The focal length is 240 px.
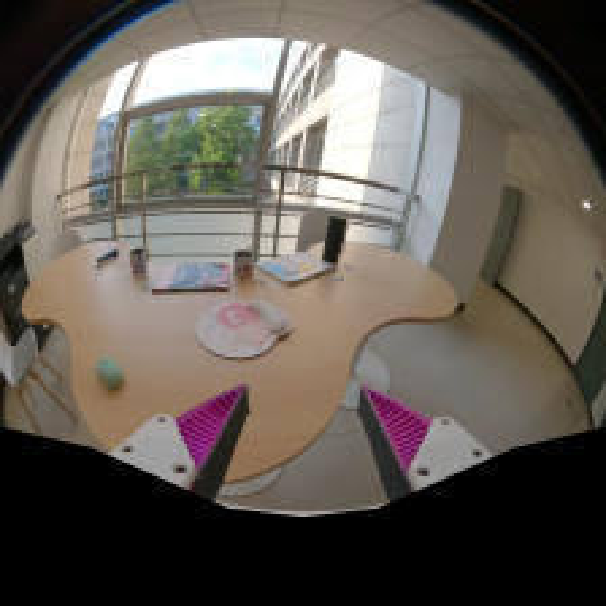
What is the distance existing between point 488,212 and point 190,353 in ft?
9.23

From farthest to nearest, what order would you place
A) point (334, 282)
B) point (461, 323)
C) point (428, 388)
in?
point (461, 323) > point (428, 388) > point (334, 282)

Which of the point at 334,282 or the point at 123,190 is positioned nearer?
the point at 334,282

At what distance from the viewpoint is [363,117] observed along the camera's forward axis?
7.897ft

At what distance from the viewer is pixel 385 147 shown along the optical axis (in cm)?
246.3

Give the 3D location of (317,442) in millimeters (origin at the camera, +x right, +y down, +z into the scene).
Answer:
(77, 750, 1108)

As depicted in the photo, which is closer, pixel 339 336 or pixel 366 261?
pixel 339 336

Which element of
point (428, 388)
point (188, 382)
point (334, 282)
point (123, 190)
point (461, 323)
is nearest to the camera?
point (188, 382)

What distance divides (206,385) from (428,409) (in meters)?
1.42

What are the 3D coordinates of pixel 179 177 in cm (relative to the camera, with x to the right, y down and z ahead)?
(-112.0, -113.3, 170.7)

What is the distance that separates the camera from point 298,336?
61.1 centimetres

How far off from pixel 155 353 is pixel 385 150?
3.23 m

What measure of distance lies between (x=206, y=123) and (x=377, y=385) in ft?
8.14

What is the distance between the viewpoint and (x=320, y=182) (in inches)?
80.37

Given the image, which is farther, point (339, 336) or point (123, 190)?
point (123, 190)

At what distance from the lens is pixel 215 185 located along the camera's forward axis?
1852 mm

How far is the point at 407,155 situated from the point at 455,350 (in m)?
2.16

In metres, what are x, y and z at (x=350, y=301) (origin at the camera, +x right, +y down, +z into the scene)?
(0.161, -0.002, 0.802)

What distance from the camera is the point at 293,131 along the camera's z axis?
1878mm

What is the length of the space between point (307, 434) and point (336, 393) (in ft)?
0.39

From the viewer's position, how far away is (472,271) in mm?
2196

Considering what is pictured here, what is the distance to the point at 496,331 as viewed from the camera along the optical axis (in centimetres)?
221.1

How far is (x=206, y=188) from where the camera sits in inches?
72.64
